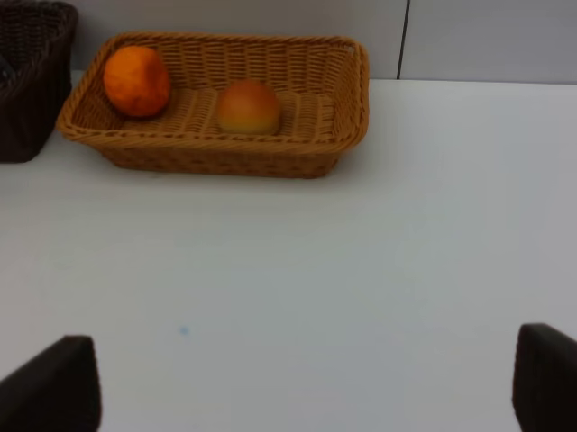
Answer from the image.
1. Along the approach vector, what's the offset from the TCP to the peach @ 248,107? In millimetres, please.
446 millimetres
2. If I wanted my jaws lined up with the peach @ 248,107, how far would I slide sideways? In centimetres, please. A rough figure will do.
left by 4 centimetres
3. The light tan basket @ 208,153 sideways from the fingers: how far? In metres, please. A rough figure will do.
left by 0.08 metres
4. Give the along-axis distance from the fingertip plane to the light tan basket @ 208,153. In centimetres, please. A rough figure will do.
39 centimetres
